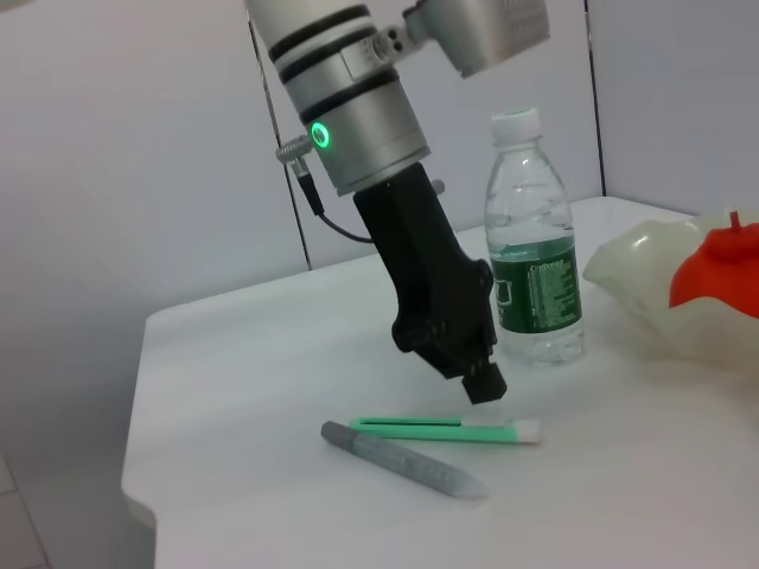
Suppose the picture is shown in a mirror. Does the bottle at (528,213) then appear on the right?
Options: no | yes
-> no
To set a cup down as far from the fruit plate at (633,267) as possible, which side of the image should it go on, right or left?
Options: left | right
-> left
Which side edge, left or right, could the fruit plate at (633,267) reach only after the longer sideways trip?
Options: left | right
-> left
